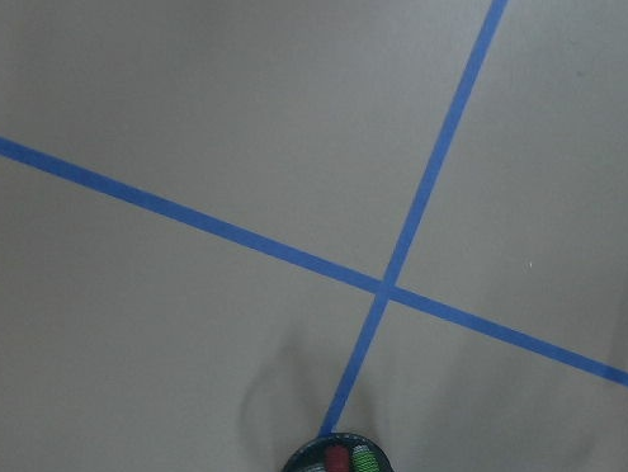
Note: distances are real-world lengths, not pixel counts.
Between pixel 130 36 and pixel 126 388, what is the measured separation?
218 mm

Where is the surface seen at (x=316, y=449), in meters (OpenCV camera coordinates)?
(0.002, 0.144, 0.394)

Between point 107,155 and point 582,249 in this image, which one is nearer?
point 107,155

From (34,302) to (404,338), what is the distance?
0.240m

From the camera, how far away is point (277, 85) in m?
0.370

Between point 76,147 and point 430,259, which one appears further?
point 430,259

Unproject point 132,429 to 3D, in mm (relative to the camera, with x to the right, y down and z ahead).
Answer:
(-117, 125, 378)

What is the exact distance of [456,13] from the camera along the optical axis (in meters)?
0.387

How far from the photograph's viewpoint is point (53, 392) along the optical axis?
36.6cm

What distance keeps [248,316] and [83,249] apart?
11.1 cm

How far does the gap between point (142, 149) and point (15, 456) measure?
0.209 meters

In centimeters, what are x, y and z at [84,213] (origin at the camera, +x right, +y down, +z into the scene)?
(-14.0, -1.3, 35.7)

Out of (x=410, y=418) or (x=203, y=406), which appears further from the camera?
(x=410, y=418)

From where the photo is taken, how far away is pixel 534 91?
0.403 metres

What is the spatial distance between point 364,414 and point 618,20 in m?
0.323

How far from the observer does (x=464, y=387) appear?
1.376 ft

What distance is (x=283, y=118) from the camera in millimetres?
373

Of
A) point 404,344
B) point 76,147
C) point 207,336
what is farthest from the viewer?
point 404,344

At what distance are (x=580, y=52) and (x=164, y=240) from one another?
0.307 meters

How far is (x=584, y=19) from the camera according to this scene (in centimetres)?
40.4

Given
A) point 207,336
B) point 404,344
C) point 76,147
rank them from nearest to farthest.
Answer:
point 76,147, point 207,336, point 404,344

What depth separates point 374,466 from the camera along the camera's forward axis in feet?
1.220

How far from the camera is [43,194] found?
0.352m
